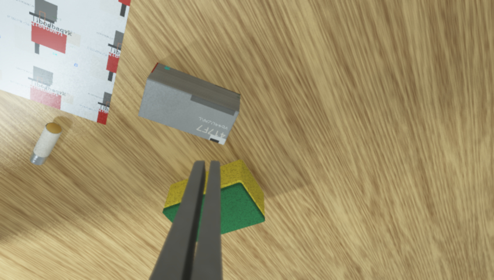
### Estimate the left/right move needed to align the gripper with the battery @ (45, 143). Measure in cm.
17.9 centimetres to the left.

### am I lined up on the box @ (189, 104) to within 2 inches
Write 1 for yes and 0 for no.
0

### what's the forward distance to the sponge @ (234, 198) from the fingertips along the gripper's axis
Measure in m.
Roughly 0.133 metres.

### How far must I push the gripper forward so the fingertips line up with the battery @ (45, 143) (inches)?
Roughly 6.4 inches.

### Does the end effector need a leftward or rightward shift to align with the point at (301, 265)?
Right.

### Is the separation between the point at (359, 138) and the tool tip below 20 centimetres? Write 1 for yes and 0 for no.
0

